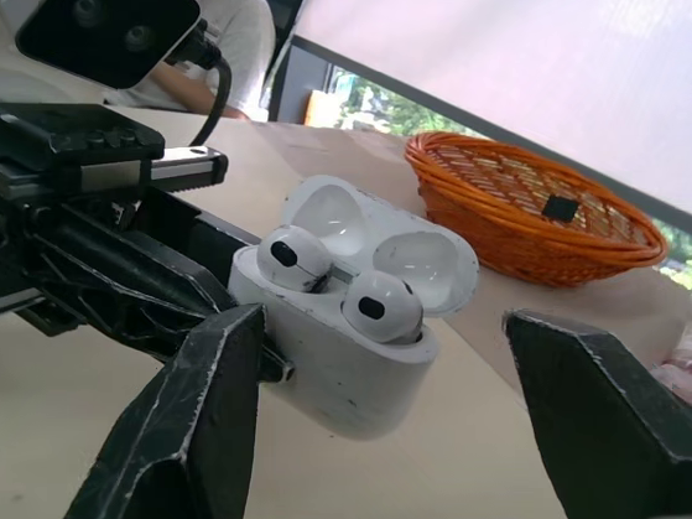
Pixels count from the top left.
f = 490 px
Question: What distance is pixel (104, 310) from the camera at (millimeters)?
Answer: ~116 mm

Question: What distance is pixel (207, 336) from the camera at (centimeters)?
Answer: ~8.1 cm

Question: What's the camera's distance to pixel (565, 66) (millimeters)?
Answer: ~799 mm

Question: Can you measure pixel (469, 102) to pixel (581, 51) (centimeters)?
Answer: ~20.6 cm

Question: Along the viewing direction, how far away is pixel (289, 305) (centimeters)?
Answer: ~10.7 cm

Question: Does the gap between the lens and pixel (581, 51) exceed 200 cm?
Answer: nope

